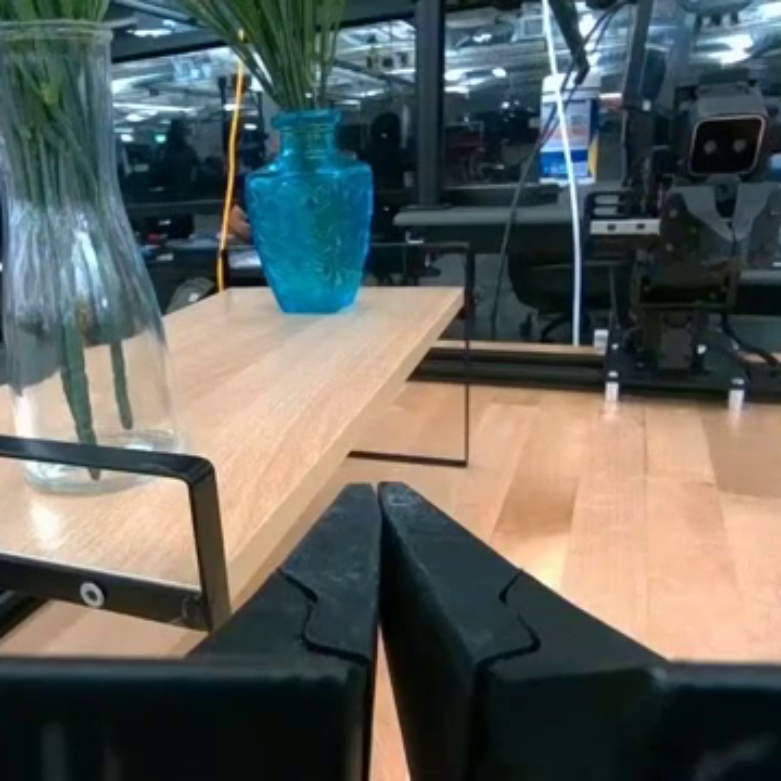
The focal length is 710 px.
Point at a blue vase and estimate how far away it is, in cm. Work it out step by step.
Location: (311, 191)
Edges: (250, 212), (372, 212)
Size in pixels = 372 - 250 = 122 px
Physical size ≈ 8.2 cm
Distance = focal length × physical size / size in pixels = 710 × 8.2 / 122 = 47.7 cm
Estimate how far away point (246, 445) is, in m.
0.275
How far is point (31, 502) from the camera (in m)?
0.239
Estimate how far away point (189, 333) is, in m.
0.463
